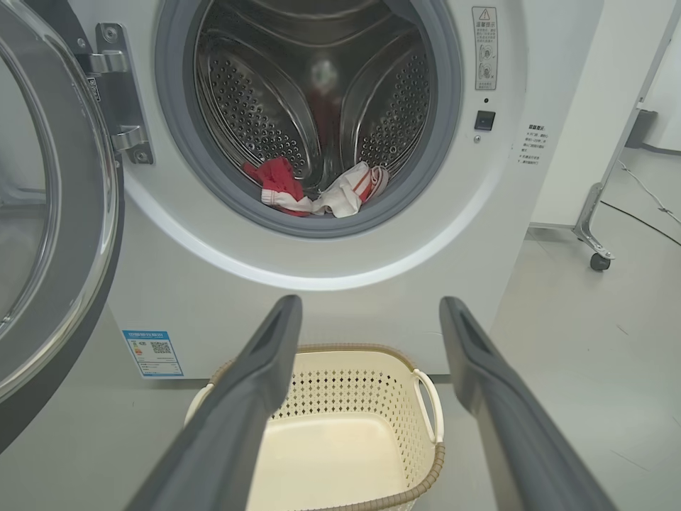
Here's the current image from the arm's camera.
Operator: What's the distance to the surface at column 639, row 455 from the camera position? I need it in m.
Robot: 0.505 m.
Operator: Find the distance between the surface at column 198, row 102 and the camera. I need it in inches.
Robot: Somewhere near 16.7 in.
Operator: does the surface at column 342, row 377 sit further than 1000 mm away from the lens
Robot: No
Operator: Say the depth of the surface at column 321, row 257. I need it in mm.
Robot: Approximately 486 mm.
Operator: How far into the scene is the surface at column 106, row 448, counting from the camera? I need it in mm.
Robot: About 466 mm from the camera.
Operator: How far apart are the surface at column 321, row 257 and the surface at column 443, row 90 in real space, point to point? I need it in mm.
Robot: roughly 254 mm
